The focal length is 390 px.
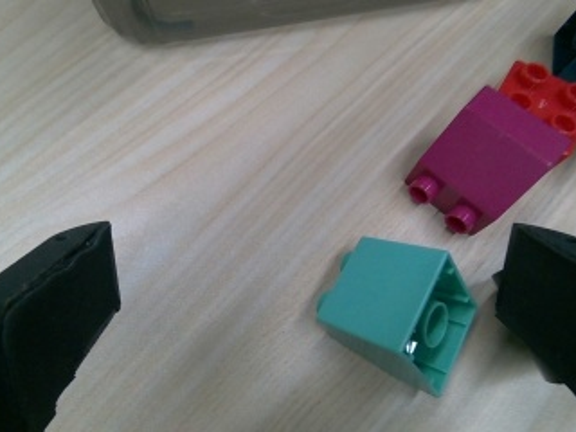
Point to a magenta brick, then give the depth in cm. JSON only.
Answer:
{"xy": [488, 157], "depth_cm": 12.8}

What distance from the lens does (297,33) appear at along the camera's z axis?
0.18m

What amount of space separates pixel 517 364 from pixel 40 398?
0.438 ft

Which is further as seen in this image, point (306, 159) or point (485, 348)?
point (306, 159)

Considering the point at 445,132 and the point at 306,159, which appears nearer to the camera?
the point at 445,132

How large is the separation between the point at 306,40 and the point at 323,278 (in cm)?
10.9

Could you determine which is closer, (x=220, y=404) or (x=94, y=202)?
(x=220, y=404)

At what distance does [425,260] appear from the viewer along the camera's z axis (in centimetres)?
11.0

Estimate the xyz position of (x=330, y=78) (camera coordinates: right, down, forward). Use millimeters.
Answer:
(18, -59, 170)

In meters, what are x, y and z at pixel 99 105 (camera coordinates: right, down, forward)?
(-0.078, -0.046, 0.158)

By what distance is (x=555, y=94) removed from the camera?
14.8cm

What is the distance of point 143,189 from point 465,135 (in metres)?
0.11

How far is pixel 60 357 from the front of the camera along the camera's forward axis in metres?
0.07

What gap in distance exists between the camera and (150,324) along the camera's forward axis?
0.13 metres

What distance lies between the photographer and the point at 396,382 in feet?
0.41

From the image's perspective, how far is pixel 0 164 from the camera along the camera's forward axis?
0.475 feet

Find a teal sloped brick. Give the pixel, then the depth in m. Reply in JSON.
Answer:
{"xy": [393, 312], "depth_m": 0.105}

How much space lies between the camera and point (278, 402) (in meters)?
0.12

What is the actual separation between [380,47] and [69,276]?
0.16 metres

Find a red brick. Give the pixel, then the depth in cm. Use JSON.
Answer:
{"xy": [551, 89], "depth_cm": 14.9}
